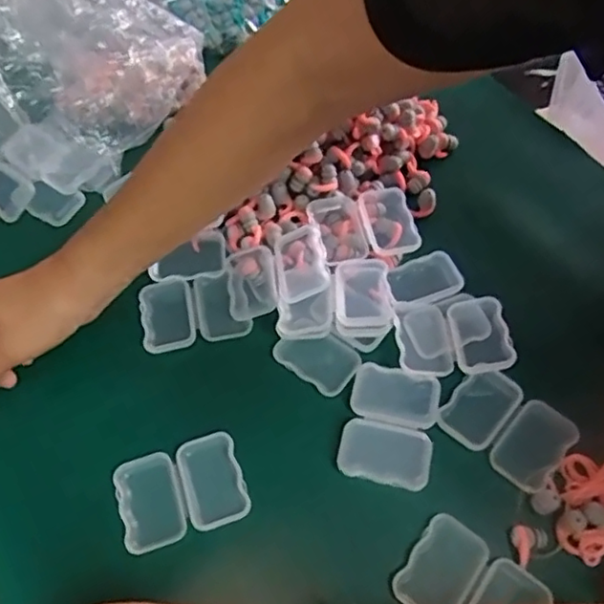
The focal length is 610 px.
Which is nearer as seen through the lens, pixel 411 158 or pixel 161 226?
pixel 161 226

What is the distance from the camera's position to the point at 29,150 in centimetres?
49.6

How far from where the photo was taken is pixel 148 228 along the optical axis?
0.40 metres

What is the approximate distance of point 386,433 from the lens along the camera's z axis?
38.7 cm

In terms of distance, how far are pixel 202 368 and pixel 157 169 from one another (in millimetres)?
156

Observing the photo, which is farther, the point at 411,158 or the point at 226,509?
the point at 411,158

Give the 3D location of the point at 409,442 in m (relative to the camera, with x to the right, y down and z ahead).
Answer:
(0.067, 0.088, 0.382)

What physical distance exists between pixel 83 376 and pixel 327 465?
18.5 cm

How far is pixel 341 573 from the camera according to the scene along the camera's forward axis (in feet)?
1.23

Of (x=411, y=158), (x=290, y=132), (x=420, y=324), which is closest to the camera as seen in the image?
(x=290, y=132)

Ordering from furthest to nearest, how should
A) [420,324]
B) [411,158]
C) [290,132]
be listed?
1. [411,158]
2. [420,324]
3. [290,132]

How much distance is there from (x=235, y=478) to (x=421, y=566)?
12.4 centimetres

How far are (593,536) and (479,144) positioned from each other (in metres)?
0.31

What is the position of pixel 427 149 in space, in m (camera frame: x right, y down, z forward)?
(0.105, -0.127, 0.509)

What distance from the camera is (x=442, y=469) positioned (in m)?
0.40

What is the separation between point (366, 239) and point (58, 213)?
0.816ft

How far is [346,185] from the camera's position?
0.48 m

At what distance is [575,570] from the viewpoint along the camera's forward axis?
0.35 m

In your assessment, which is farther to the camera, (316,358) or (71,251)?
(316,358)

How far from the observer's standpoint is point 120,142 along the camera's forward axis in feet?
1.57

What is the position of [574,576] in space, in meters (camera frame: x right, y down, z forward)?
(0.156, 0.157, 0.350)

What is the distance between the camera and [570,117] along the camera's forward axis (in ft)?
2.45

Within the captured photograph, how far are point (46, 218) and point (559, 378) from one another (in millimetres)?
427
